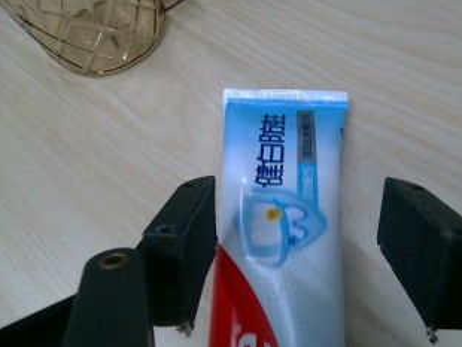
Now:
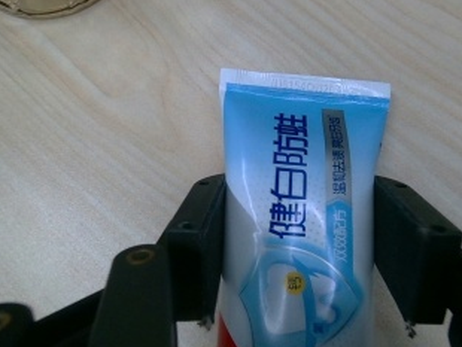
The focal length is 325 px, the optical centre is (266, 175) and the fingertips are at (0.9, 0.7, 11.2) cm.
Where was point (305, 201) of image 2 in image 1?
[282, 163]
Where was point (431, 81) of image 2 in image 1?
[379, 89]
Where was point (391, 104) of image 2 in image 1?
[349, 106]
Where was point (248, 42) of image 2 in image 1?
[242, 77]
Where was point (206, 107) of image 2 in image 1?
[212, 121]
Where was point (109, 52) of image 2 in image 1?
[146, 92]
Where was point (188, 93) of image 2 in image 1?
[200, 112]
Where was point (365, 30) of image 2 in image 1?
[327, 62]
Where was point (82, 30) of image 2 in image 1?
[128, 80]
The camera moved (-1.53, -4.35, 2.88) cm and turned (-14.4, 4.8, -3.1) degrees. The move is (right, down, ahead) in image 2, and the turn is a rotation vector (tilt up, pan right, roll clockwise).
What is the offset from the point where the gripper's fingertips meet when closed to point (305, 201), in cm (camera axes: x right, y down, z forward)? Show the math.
In image 1: (282, 163)
Lens distortion: small
Without the rotation = (282, 163) rotated by (14.4, -4.8, 3.1) degrees = (258, 79)
Disparity in y = 79 - 201 = -122 px
Pixels from centre = 79 - 175 = -96 px
Depth = (focal length * move down - pixels from centre * move ahead) / disparity = (325 * (-4.35) - (-96) * 2.88) / (-122) = (-1413.75 - (-276.48)) / (-122) = -1137.27 / (-122) = 9.3 cm
Right of the camera = (x - centre x) * depth / focal length = (305 - 266) * 9.3 / 325 = 1.1 cm
Down from the camera = (y - centre y) * depth / focal length = (201 - 175) * 9.3 / 325 = 0.7 cm
Offset = (right, down, depth) - fingertips = (1.1, 0.7, 9.3) - (0.9, 0.7, 11.2) = (0.2, 0.0, -1.9) cm
Is that point where the fingertips would close? yes
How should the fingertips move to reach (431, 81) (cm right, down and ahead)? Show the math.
In image 1: (379, 89)
Lens distortion: small
Without the rotation = (379, 89) rotated by (14.4, -4.8, 3.1) degrees = (366, 3)
Disparity in y = 3 - 81 = -78 px
Pixels from centre = 3 - 175 = -172 px
Depth = (focal length * move down - pixels from centre * move ahead) / disparity = (325 * (-4.35) - (-172) * 2.88) / (-78) = (-1413.75 - (-495.36)) / (-78) = -918.39 / (-78) = 11.8 cm
Right of the camera = (x - centre x) * depth / focal length = (431 - 266) * 11.8 / 325 = 6.0 cm
Down from the camera = (y - centre y) * depth / focal length = (81 - 175) * 11.8 / 325 = -3.4 cm
Offset = (right, down, depth) - fingertips = (6.0, -3.4, 11.8) - (0.9, 0.7, 11.2) = (5.1, -4.1, 0.6) cm
Is that point where the fingertips would close? no
